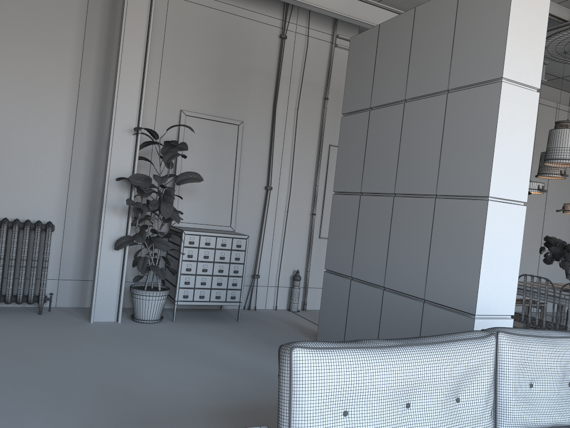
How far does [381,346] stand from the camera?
1871mm

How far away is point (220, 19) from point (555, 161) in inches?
170

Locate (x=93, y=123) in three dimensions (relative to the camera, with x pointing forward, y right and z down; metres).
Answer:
(5.62, -2.18, -1.03)

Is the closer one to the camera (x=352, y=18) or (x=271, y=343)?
(x=271, y=343)

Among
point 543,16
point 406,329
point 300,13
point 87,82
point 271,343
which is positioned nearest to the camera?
point 543,16

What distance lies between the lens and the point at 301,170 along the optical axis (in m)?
6.82

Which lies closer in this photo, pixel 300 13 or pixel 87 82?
pixel 87 82

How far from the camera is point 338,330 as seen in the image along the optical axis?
4881mm

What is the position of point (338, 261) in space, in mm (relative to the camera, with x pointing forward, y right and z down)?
(4991, 543, 481)

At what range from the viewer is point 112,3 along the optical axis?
563 cm

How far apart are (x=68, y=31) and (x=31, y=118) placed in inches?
41.5

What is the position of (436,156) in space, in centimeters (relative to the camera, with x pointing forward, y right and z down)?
(388, 119, -45)

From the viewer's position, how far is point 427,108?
403cm

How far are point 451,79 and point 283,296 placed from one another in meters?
3.93

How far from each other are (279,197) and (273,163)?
0.46 meters

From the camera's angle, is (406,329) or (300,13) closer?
(406,329)

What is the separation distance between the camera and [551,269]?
9.26m

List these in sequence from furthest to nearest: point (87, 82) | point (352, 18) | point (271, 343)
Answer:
point (352, 18) → point (87, 82) → point (271, 343)

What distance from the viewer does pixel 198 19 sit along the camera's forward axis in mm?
6081

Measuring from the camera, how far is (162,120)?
5.95m

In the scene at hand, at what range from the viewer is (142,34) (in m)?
5.18

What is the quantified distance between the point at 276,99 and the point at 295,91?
341 mm

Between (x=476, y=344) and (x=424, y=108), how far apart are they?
246 centimetres
